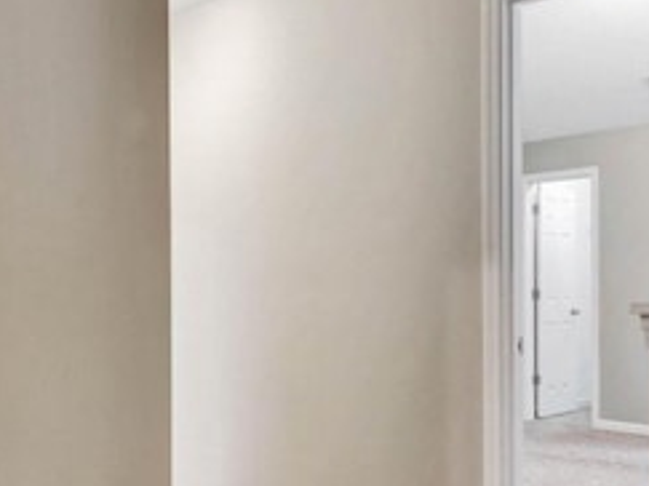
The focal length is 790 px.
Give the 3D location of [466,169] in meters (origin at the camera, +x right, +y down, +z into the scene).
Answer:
(0.47, -0.24, 2.62)

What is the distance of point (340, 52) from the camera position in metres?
3.08

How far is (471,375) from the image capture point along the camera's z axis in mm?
2546

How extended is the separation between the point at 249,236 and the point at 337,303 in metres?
0.60

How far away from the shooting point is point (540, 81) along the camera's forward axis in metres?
5.12

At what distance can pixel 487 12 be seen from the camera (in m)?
2.59

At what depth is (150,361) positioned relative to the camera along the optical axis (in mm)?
1994

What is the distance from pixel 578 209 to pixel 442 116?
4.93 metres

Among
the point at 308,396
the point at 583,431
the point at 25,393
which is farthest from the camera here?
the point at 583,431

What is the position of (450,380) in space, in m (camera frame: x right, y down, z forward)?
(0.42, 0.46, 2.61)

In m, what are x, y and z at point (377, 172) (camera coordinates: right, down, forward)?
(0.20, -0.25, 2.90)

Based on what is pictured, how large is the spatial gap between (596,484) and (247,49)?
10.2 ft

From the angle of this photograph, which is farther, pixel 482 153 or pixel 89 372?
pixel 482 153

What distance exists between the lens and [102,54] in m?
1.97

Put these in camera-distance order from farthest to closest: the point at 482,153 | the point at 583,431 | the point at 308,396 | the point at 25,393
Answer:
the point at 583,431, the point at 308,396, the point at 482,153, the point at 25,393

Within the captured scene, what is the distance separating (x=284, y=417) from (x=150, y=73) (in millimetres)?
1618

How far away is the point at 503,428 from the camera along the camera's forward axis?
8.10 ft

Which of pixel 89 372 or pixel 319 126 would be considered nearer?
pixel 89 372

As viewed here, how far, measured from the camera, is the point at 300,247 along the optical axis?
10.4 feet

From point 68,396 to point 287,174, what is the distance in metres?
1.61

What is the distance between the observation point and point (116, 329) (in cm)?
193

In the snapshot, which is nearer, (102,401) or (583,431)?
(102,401)

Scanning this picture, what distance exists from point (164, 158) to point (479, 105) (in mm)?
1079
